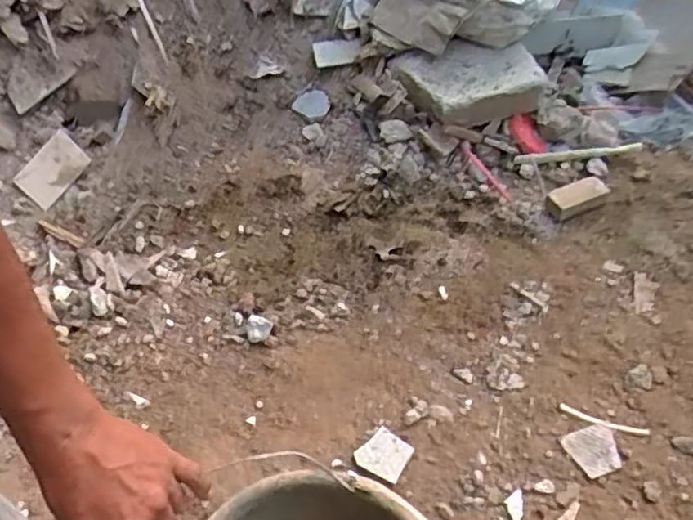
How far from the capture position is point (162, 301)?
1096 millimetres

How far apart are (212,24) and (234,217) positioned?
46.3 cm

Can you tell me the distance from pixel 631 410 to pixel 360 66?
2.655 ft

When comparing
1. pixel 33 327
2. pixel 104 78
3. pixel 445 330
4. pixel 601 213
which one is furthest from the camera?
pixel 104 78

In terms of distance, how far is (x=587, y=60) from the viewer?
4.449 feet

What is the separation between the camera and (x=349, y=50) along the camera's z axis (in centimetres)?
134.7

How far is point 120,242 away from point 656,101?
111.7 cm

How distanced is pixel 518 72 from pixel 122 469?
1.061 meters

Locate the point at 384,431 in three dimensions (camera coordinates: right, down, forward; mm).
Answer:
(53, 240, 899)

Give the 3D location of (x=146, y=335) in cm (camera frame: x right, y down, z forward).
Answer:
(-32.5, 12.3, 104.5)

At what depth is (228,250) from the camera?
122.3 centimetres

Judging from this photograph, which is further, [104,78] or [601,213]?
[104,78]

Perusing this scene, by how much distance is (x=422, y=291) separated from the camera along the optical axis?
109.0cm

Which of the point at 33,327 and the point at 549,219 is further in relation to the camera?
the point at 549,219

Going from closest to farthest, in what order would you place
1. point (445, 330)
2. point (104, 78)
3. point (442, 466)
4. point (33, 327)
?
point (33, 327)
point (442, 466)
point (445, 330)
point (104, 78)

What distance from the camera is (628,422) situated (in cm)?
93.7

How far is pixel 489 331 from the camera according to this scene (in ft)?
3.347

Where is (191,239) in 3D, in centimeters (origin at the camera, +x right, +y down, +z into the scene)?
(-30.1, -4.0, 124.7)

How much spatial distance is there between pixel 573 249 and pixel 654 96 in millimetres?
450

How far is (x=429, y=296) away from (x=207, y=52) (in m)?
0.748

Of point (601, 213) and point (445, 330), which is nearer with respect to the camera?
point (445, 330)

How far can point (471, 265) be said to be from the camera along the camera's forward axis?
113.0cm

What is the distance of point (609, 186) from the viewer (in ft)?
3.958
